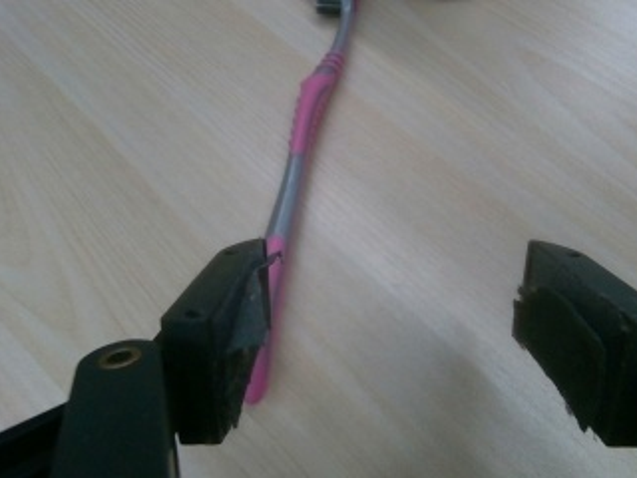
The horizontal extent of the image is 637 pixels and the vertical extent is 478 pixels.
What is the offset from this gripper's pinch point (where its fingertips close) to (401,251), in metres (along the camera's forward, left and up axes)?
(0.035, -0.010, 0.002)

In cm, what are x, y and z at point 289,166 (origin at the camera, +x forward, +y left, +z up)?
(15.9, 1.0, 2.6)

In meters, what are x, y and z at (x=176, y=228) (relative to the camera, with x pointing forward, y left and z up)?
(0.158, 0.050, 0.004)

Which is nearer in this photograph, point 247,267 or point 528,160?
point 247,267

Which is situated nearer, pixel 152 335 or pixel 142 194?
pixel 152 335

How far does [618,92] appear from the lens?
164mm

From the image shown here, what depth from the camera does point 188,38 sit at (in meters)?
0.195

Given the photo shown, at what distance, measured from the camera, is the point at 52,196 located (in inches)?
6.60

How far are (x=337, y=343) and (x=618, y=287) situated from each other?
0.275 ft

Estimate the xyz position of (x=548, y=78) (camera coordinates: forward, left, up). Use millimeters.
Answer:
(169, -94, 66)

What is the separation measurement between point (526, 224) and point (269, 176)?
0.308 feet

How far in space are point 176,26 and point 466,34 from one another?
0.129m

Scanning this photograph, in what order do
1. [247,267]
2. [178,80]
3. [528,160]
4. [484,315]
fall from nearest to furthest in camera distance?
[247,267]
[484,315]
[528,160]
[178,80]

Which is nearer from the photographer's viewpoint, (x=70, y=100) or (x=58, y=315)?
(x=58, y=315)

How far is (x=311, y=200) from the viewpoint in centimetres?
15.7

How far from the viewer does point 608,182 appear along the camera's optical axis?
149mm

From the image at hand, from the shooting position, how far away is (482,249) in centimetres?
14.3

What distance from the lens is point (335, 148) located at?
0.541ft

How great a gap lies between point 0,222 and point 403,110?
0.154 meters

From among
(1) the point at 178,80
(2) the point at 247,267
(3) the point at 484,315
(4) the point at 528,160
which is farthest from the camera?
(1) the point at 178,80

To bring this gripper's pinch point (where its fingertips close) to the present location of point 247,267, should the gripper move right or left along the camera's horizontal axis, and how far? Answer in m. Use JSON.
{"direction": "left", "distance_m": 0.032}

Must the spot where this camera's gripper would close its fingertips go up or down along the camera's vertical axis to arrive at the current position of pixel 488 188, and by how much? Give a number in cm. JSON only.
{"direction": "up", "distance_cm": 2.5}

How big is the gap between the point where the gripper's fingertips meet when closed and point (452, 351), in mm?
42

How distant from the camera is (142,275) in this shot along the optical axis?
0.152m

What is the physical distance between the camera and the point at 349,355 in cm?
13.4

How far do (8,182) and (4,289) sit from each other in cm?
4.4

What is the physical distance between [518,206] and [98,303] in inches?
5.80
